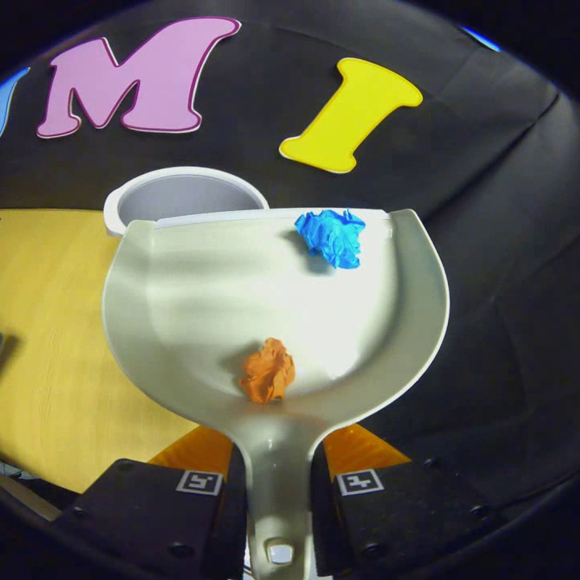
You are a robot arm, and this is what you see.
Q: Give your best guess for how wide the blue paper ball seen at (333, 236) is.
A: I'd put it at 3.8 cm.
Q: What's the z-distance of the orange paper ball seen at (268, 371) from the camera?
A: Its depth is about 14.1 cm.
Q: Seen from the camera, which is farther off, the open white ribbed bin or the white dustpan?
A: It would be the open white ribbed bin.
